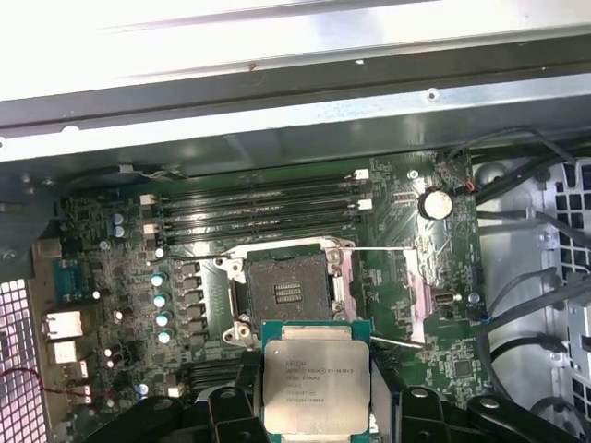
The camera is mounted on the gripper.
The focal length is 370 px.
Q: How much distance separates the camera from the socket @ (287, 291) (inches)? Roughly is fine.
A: Roughly 10 in.
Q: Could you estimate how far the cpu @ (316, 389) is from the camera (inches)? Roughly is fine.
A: It's roughly 6 in from the lens.
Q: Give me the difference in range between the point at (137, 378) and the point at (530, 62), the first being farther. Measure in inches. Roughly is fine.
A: Around 6 in deeper.
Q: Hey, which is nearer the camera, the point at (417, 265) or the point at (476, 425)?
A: The point at (476, 425) is closer to the camera.
